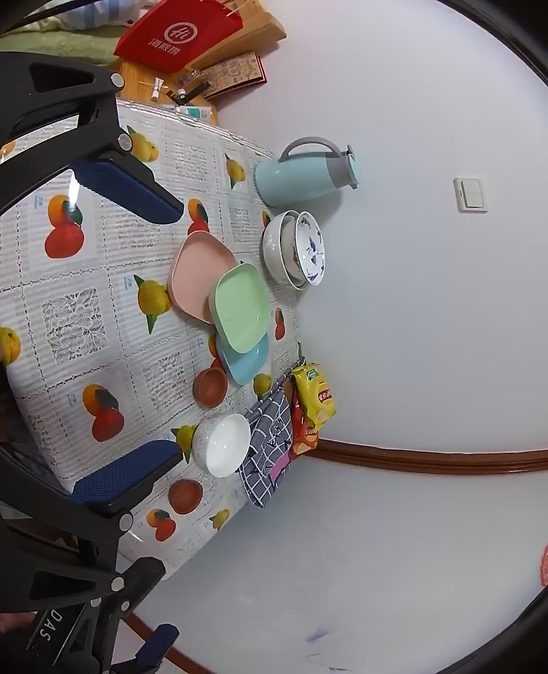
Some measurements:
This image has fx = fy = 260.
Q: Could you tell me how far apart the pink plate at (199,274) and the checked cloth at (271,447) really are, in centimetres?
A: 43.9 cm
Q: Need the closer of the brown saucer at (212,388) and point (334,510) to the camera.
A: the brown saucer at (212,388)
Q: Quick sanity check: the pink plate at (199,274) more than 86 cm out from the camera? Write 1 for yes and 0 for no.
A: 0
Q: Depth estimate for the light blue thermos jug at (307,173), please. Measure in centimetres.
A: 48.6 cm
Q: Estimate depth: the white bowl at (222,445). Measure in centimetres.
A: 45.6 cm
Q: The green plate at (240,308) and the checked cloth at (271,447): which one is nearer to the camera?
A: the green plate
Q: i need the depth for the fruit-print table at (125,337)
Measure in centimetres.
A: 31.9 cm
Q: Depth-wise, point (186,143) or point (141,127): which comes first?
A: point (141,127)
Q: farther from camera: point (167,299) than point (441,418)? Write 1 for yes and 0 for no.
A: 0
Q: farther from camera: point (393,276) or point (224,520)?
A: point (393,276)
